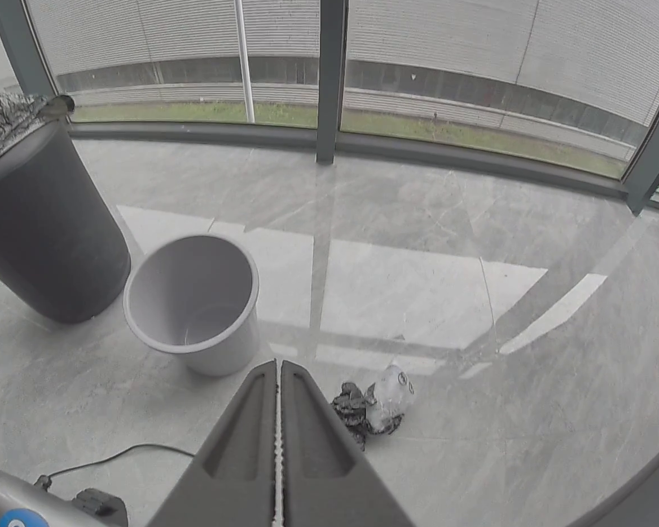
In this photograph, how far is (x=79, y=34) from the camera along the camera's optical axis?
70.6 centimetres

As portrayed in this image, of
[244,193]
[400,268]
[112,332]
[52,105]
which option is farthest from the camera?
[244,193]

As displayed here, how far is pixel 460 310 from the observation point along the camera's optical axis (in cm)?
72.8

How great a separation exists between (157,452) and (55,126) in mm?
673

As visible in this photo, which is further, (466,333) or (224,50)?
(224,50)

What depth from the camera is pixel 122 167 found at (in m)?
0.965

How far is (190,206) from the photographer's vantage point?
861 mm

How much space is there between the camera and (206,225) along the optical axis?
2.696ft

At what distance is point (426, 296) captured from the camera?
2.449 ft

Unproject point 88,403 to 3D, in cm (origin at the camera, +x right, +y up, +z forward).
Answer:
(-50.6, -33.7, 48.9)

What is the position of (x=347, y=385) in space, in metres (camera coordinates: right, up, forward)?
(0.039, -0.229, 0.547)

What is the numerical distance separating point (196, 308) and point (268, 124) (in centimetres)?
84.1

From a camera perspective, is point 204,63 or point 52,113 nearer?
point 52,113

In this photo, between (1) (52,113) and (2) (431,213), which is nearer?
(1) (52,113)

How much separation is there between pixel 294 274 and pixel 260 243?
0.141 m

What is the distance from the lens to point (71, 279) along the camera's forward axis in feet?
1.579

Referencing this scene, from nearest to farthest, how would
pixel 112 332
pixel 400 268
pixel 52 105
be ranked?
pixel 52 105
pixel 112 332
pixel 400 268

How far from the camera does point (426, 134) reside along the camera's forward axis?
1.070 m

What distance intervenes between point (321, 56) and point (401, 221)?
0.558 meters

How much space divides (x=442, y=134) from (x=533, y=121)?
378 millimetres

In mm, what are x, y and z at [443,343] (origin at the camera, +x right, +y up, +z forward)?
(266, -188, 674)

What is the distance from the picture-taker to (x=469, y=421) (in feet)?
1.877

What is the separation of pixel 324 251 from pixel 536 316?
0.607m
